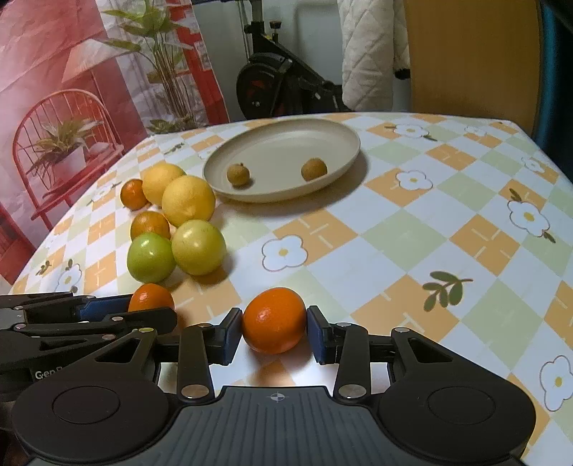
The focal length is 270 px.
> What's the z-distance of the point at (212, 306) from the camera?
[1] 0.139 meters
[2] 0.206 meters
[2]
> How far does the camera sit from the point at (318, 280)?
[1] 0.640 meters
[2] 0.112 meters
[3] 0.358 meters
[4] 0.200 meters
[4]
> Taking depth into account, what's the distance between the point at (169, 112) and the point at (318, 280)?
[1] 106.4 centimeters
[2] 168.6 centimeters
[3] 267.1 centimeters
[1]
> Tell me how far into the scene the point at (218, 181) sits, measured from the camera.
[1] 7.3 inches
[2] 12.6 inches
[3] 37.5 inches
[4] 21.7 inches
[2]
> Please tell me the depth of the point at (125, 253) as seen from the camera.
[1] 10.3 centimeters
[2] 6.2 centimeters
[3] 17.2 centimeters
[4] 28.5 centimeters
[4]
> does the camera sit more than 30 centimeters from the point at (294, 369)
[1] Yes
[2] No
[2]
